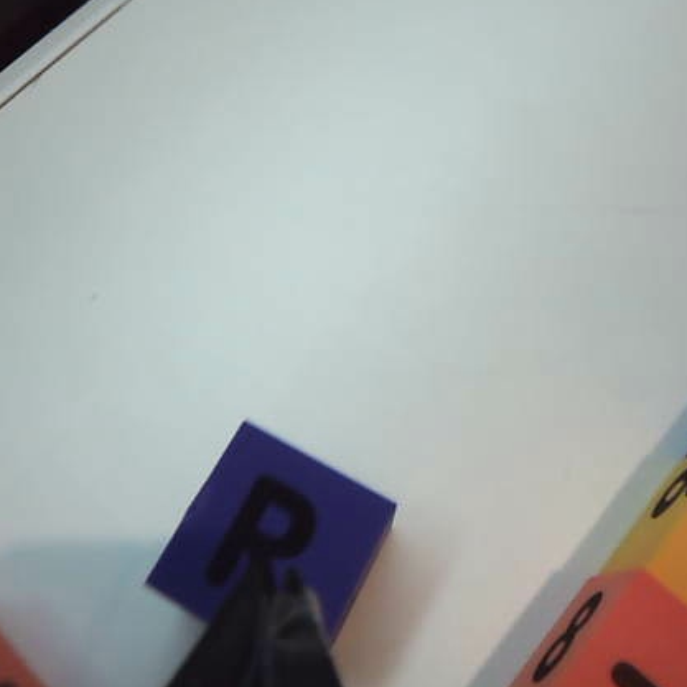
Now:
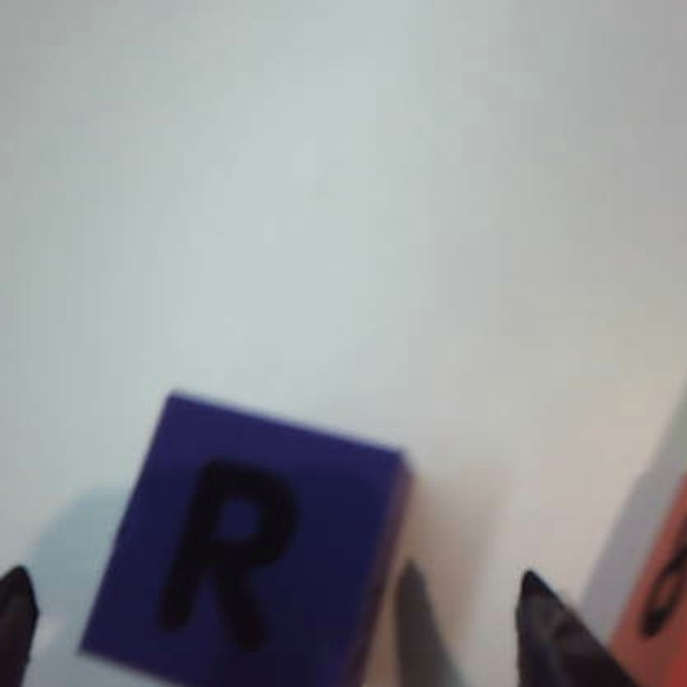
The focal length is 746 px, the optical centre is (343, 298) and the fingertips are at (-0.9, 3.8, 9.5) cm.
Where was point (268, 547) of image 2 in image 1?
[291, 546]
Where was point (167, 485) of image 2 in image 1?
[230, 485]
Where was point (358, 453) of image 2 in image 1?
[367, 497]
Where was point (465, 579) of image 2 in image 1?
[410, 615]
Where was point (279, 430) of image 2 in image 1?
[316, 467]
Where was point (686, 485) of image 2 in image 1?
[585, 585]
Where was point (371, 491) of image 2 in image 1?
[371, 527]
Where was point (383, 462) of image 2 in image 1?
[384, 506]
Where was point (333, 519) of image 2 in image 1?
[341, 538]
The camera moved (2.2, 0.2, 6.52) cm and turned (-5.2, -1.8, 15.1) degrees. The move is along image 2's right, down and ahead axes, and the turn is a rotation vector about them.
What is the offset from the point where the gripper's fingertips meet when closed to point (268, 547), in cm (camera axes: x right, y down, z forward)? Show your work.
Match in image 1: (291, 546)
Lens distortion: small
With the camera's turn undone = (291, 546) rotated by (5.2, 1.8, -15.1) degrees = (371, 475)
Shift in x = 371 − 268 = 103 px
Pixels from centre = 371 − 343 = 28 px
Depth = (focal length × move right − pixels from centre × move ahead) ÷ shift = (746 × 2.2 − 28 × 6.52) ÷ 103 = (1641.2 − 182.56) ÷ 103 = 1458.64 ÷ 103 = 14.2 cm
Right of the camera = (x − centre x) × depth ÷ focal length = (268 − 343) × 14.2 ÷ 746 = -1.4 cm
Down from the camera = (y − centre y) × depth ÷ focal length = (547 − 298) × 14.2 ÷ 746 = 4.7 cm
From the fingertips = (right, down, depth) − fingertips = (-1.4, 4.7, 14.2) − (-0.9, 3.8, 9.5) = (-0.5, 0.9, 4.7) cm
Between the fingers? no
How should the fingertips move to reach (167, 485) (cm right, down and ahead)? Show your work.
Match in image 1: (230, 485)
Lens distortion: small
With the camera's turn undone = (230, 485) rotated by (5.2, 1.8, -15.1) degrees = (298, 434)
Shift in x = 298 − 167 = 131 px
Pixels from centre = 298 − 343 = -45 px
Depth = (focal length × move right − pixels from centre × move ahead) ÷ shift = (746 × 2.2 − (-45) × 6.52) ÷ 131 = (1641.2 − (-293.4)) ÷ 131 = 1934.6 ÷ 131 = 14.8 cm
Right of the camera = (x − centre x) × depth ÷ focal length = (167 − 343) × 14.8 ÷ 746 = -3.5 cm
Down from the camera = (y − centre y) × depth ÷ focal length = (485 − 298) × 14.8 ÷ 746 = 3.7 cm
From the fingertips = (right, down, depth) − fingertips = (-3.5, 3.7, 14.8) − (-0.9, 3.8, 9.5) = (-2.6, -0.1, 5.3) cm
Between the fingers? no
